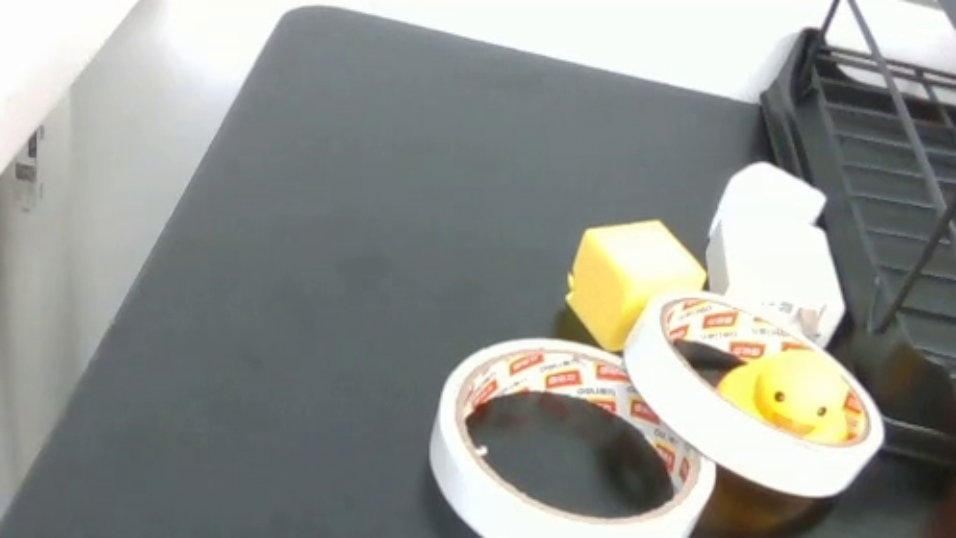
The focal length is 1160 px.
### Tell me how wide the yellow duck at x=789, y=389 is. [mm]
36 mm.

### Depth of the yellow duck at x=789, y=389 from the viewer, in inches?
15.5 in.

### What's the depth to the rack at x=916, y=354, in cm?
42.4 cm.

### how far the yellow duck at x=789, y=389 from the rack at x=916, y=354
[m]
0.063 m.

